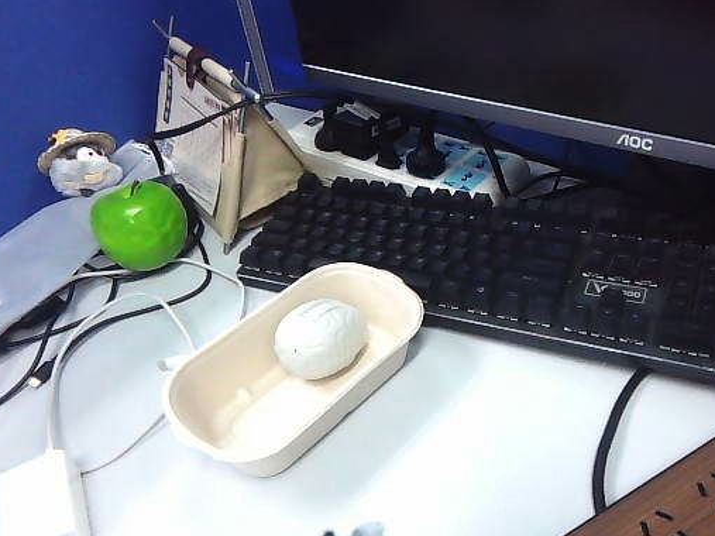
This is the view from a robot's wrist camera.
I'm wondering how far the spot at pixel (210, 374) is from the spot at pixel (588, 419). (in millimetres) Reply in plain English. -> A straight line from the spot at pixel (588, 419) to the spot at pixel (210, 374) would be 267 millimetres long.
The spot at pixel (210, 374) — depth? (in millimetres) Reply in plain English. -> The spot at pixel (210, 374) has a depth from the camera of 469 millimetres.
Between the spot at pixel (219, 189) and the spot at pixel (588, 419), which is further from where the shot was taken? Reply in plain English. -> Of the spot at pixel (588, 419) and the spot at pixel (219, 189), the one farther from the camera is the spot at pixel (219, 189).
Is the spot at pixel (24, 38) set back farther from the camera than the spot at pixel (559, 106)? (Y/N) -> Y
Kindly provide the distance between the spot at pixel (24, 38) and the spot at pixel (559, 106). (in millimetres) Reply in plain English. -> Taking depth into account, the spot at pixel (24, 38) and the spot at pixel (559, 106) are 500 millimetres apart.
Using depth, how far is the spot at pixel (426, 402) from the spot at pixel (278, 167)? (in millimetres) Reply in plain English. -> The actual distance between the spot at pixel (426, 402) and the spot at pixel (278, 167) is close to 290 millimetres.
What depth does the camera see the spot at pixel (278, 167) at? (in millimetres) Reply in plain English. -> The spot at pixel (278, 167) is at a depth of 631 millimetres.
